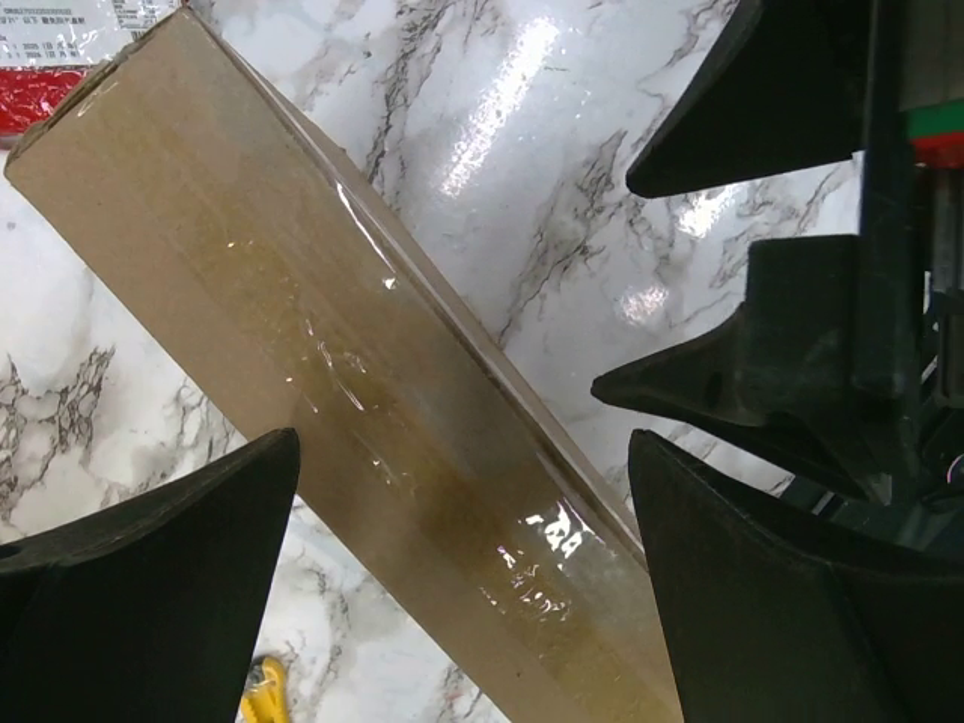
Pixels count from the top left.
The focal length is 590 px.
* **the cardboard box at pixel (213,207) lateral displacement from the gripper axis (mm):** left: 60
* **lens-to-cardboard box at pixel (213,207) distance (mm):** 142
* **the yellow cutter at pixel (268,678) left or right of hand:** left
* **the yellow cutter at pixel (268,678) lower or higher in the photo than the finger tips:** lower
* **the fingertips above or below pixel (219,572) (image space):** above
